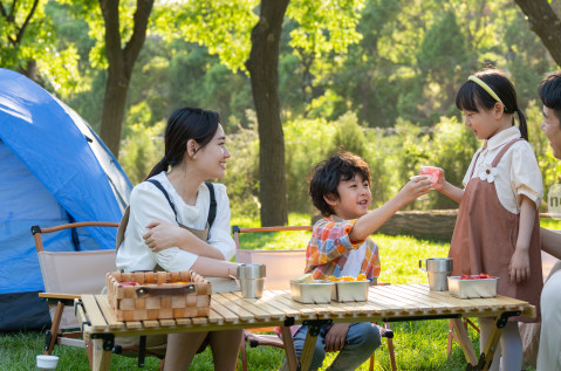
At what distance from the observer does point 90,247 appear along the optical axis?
229 inches

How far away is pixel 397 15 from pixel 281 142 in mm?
21515

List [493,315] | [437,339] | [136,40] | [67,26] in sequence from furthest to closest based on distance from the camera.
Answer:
1. [67,26]
2. [136,40]
3. [437,339]
4. [493,315]

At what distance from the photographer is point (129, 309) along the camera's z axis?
2758 mm

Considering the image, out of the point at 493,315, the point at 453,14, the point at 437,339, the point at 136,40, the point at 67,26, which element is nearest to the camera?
the point at 493,315

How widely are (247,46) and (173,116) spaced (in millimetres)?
11049

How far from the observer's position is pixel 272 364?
4.72 metres

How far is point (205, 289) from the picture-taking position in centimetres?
282

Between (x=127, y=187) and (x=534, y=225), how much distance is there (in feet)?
12.7

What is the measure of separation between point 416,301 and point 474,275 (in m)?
0.58

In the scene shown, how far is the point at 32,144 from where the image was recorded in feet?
18.9

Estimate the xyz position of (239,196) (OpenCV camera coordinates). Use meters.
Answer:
(-0.77, 0.20, 15.89)

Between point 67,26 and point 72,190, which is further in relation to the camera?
point 67,26

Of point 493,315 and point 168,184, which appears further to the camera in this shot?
point 168,184

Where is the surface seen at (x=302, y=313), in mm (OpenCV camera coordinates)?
(76, 433, 2838)

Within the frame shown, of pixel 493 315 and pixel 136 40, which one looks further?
pixel 136 40

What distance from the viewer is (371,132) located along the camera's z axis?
1600 centimetres

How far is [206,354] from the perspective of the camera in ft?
15.9

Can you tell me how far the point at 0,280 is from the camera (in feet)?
18.6

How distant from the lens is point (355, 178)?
371cm

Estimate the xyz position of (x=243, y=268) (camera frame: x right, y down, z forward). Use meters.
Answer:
(-0.14, 0.32, 3.25)

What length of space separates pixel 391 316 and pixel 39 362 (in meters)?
1.33

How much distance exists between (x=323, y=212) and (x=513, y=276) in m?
0.90
